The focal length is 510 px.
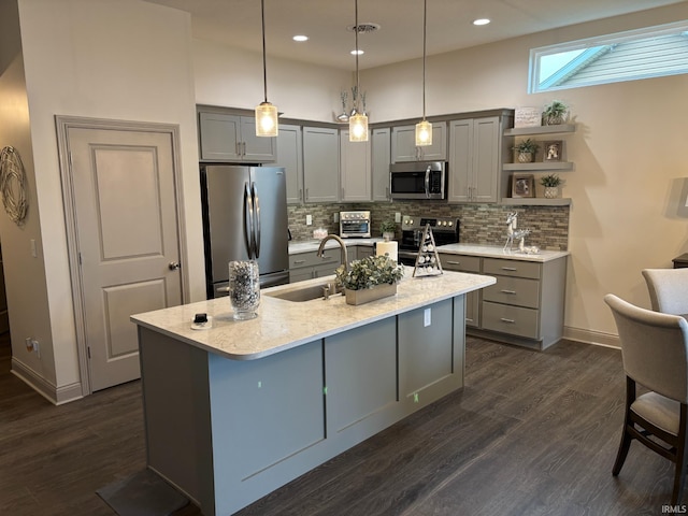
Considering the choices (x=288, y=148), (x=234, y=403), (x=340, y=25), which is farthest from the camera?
(x=288, y=148)

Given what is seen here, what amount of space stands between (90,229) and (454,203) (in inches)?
146

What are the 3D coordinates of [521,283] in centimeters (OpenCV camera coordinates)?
(165, 23, 471)

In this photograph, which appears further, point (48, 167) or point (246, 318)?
point (48, 167)

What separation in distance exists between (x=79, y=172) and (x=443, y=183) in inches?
139

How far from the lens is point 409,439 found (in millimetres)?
3133

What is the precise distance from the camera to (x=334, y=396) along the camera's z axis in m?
2.85

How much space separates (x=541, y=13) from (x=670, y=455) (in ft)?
11.8

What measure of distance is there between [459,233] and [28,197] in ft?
13.7

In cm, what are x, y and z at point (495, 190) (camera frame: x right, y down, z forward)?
(153, -68, 514)

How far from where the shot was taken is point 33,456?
3.03 m

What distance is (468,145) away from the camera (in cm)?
528

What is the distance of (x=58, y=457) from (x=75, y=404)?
761 millimetres

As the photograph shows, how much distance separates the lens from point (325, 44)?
5238 millimetres

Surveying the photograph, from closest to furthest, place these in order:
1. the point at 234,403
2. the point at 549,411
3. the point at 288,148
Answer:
the point at 234,403 < the point at 549,411 < the point at 288,148

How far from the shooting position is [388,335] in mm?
3141

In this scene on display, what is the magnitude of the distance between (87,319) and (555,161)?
4.31 m

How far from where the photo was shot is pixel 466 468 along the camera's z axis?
2.82 metres

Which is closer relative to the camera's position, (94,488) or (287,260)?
(94,488)

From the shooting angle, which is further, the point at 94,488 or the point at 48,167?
the point at 48,167

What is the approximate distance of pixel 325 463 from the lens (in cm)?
285

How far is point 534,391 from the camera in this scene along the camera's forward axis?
3836 mm

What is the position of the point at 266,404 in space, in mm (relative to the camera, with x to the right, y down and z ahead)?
(-387, 729, 2523)
